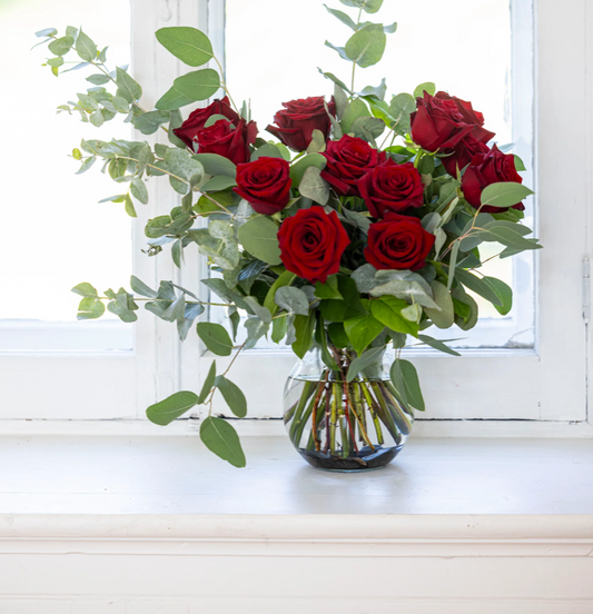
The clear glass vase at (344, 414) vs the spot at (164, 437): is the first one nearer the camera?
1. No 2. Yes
2
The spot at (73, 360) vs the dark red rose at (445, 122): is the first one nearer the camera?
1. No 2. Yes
1
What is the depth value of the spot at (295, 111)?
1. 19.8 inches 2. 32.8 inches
2
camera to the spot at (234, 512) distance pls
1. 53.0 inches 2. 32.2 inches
2
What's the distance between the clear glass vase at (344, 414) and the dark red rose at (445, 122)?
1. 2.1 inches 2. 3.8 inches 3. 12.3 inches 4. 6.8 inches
3
